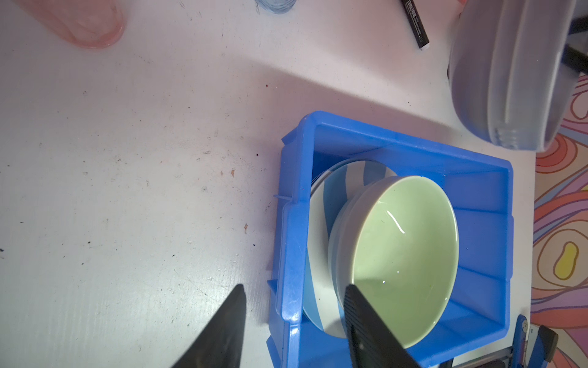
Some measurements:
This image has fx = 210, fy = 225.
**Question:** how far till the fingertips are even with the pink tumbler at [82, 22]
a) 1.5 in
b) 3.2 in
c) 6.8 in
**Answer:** c) 6.8 in

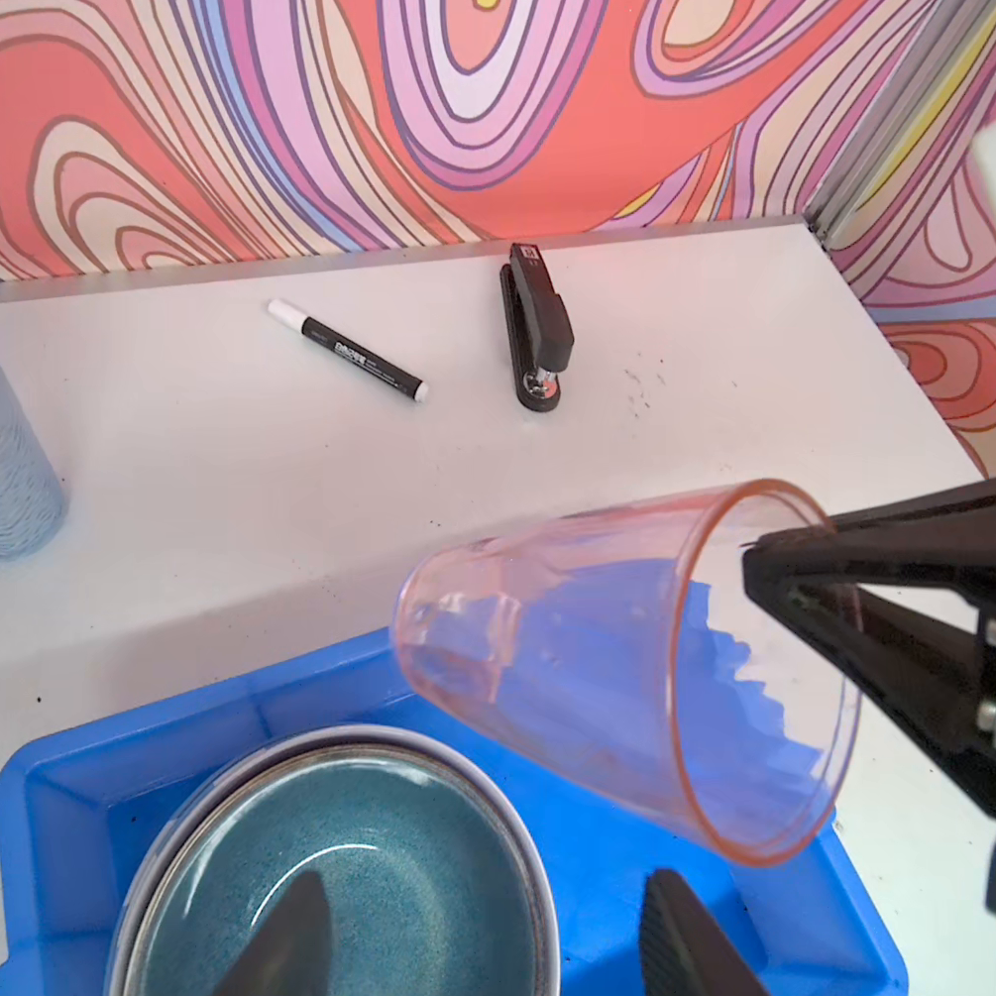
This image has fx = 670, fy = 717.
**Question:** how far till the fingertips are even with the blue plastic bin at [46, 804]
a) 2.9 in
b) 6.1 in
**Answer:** b) 6.1 in

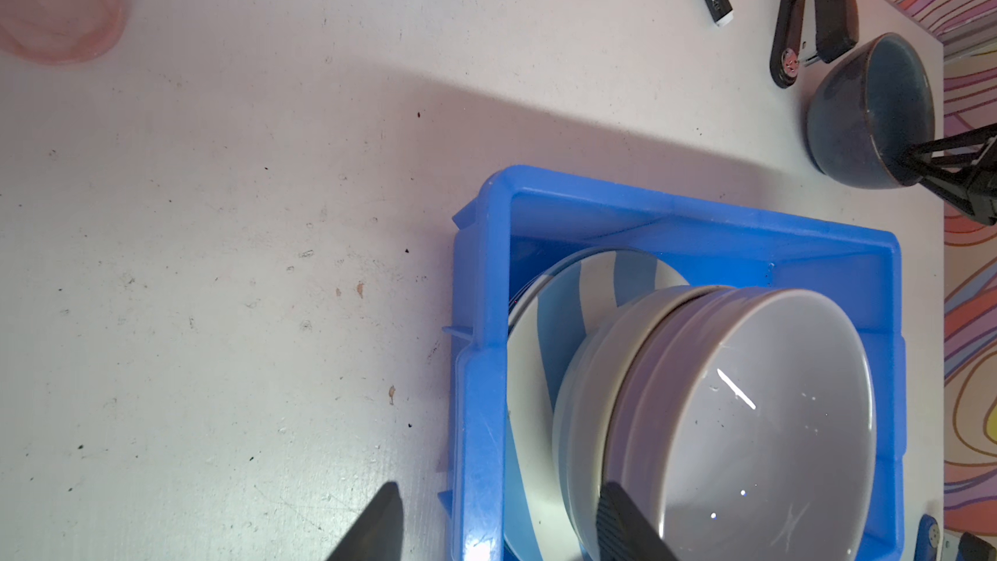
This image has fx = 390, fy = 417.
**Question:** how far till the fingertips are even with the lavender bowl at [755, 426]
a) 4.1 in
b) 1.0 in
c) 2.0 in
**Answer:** a) 4.1 in

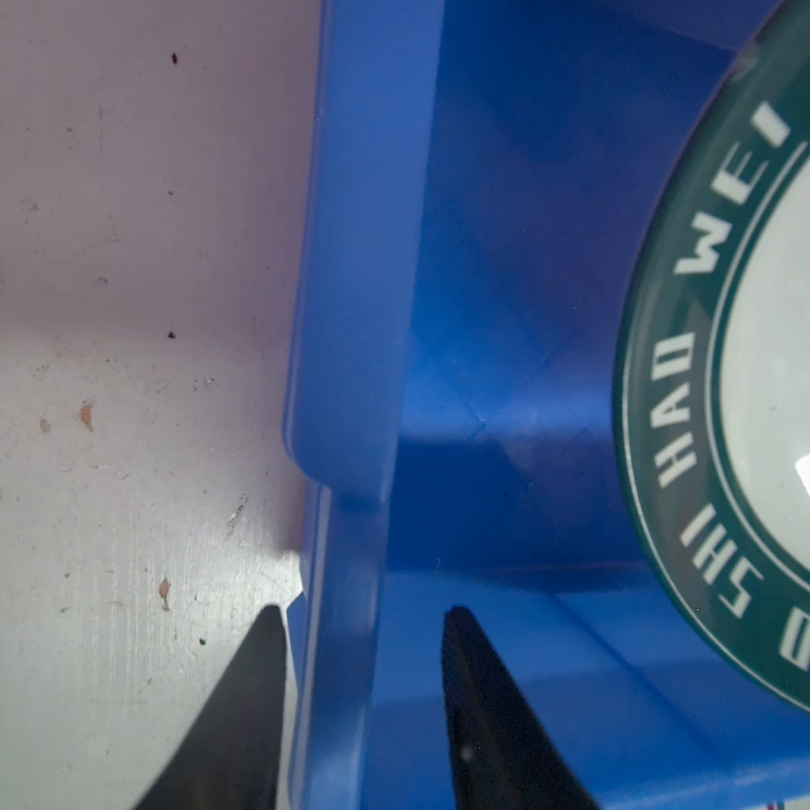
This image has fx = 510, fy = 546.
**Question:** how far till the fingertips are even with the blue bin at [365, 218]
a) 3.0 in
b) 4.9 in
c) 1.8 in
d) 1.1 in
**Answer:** d) 1.1 in

